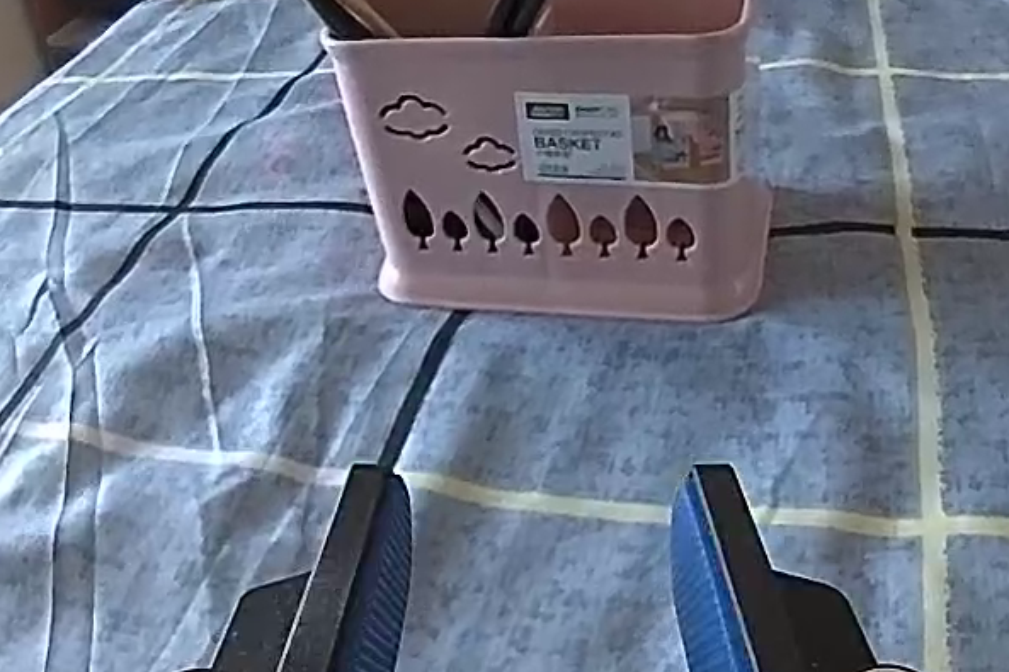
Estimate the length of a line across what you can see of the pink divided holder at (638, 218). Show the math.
Actual span ≈ 14.0 cm
Edges: (344, 110), (743, 91)
Span in pixels = √((743 - 344)² + (110 - 91)²) = 399 px
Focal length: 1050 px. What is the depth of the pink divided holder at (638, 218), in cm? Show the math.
Distance from the camera = focal length × actual span / span in pixels = 1050 × 14.0 / 399 = 36.8 cm
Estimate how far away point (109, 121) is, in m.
0.59
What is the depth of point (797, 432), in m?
0.32
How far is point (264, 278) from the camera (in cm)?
42.7
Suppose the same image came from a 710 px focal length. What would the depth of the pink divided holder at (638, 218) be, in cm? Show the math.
Distance from the camera = focal length × actual span / span in pixels = 710 × 14.0 / 399 = 24.9 cm
